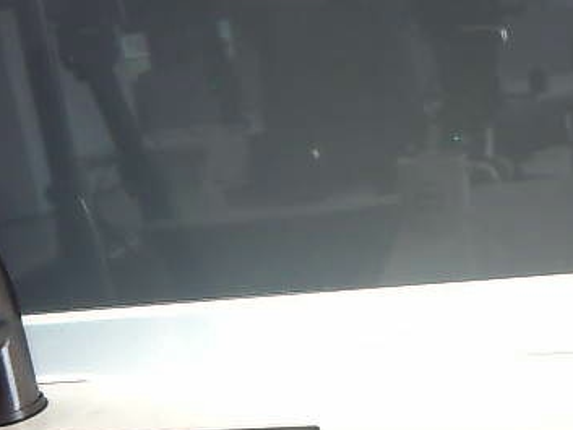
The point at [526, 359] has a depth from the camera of 520 millimetres.
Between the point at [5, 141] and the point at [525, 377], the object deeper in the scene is the point at [5, 141].
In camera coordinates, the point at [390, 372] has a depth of 539 millimetres.
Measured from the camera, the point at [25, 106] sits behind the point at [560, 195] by 87 millimetres.
